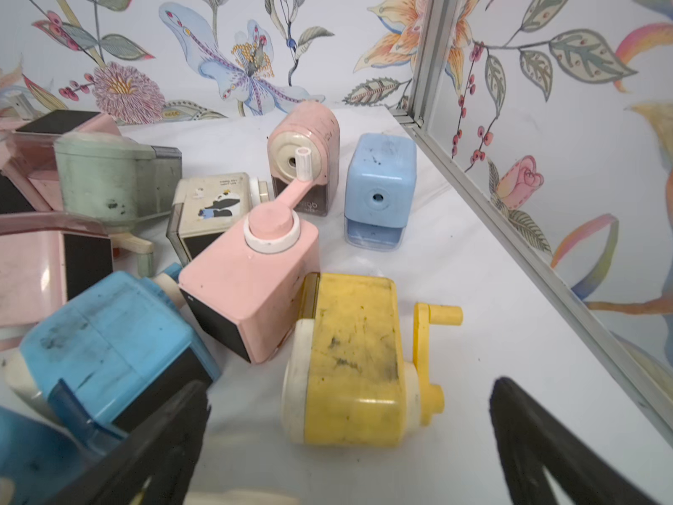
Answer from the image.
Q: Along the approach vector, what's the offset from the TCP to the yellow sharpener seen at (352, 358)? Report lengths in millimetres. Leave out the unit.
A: 41
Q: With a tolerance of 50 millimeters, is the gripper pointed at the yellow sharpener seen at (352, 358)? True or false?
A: True.
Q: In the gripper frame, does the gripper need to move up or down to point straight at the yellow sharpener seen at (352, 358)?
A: down
